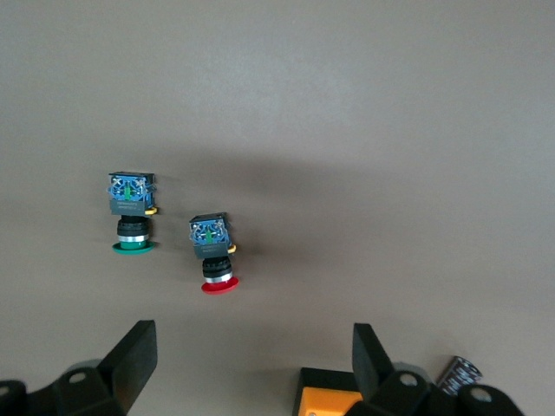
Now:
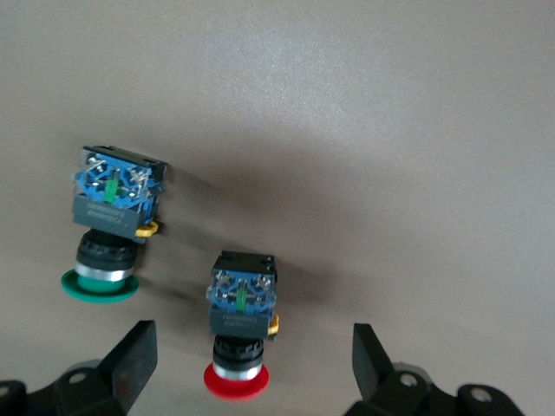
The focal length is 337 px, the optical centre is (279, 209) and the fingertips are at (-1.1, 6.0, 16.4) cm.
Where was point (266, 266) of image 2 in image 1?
[219, 216]
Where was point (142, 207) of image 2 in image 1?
[145, 198]
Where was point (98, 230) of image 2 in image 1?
[125, 215]
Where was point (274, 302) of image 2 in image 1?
[227, 234]
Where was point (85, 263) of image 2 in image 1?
[122, 235]
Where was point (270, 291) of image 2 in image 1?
[223, 228]
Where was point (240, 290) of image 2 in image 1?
[207, 231]
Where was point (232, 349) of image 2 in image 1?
[211, 265]
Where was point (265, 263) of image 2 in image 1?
[219, 215]
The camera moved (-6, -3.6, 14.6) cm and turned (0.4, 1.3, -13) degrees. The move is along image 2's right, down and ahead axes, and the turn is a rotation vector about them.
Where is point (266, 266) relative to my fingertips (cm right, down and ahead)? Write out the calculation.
Match in image 1: (219, 216)
Lens distortion: small
Without the rotation = (219, 216) rotated by (-0.4, -1.3, 13) degrees = (211, 204)
Disparity in y = 204 − 266 = -62 px
Pixels from centre = 204 − 209 = -5 px
Depth = (focal length × move down − pixels from centre × move ahead) / disparity = (337 × (-3.6) − (-5) × 14.6) / (-62) = (-1213.2 − (-73)) / (-62) = -1140.2 / (-62) = 18.4 cm
Right of the camera = (x − centre x) × depth / focal length = (266 − 279) × 18.4 / 337 = -0.7 cm
Down from the camera = (y − centre y) × depth / focal length = (266 − 209) × 18.4 / 337 = 3.1 cm
From the fingertips = (right, down, depth) − fingertips = (-0.7, 3.1, 18.4) − (-1.1, 6.0, 16.4) = (0.4, -2.9, 2.0) cm
Would the fingertips close on that exact spot? no
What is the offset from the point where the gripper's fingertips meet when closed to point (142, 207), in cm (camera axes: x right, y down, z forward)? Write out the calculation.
Match in image 1: (145, 198)
Lens distortion: small
Without the rotation = (145, 198) rotated by (-0.4, -1.3, 13) degrees = (142, 169)
Disparity in y = 169 − 207 = -38 px
Pixels from centre = 169 − 209 = -40 px
Depth = (focal length × move down − pixels from centre × move ahead) / disparity = (337 × (-3.6) − (-40) × 14.6) / (-38) = (-1213.2 − (-584)) / (-38) = -629.2 / (-38) = 16.6 cm
Right of the camera = (x − centre x) × depth / focal length = (142 − 279) × 16.6 / 337 = -6.7 cm
Down from the camera = (y − centre y) × depth / focal length = (207 − 209) × 16.6 / 337 = -0.1 cm
From the fingertips = (right, down, depth) − fingertips = (-6.7, -0.1, 16.6) − (-1.1, 6.0, 16.4) = (-5.6, -6.1, 0.2) cm
Would the fingertips close on that exact spot? no
